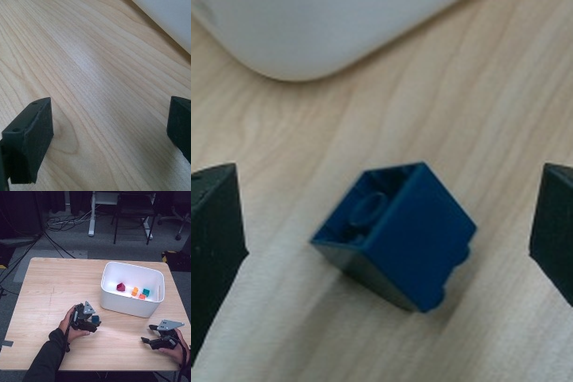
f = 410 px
farther from lens, the spot at pixel 274,81 or the dark blue brick at 399,233: The spot at pixel 274,81.
farther from lens, the spot at pixel 255,321 or the spot at pixel 328,64: The spot at pixel 328,64.
farther from lens, the spot at pixel 484,203 or the spot at pixel 491,366: The spot at pixel 484,203.
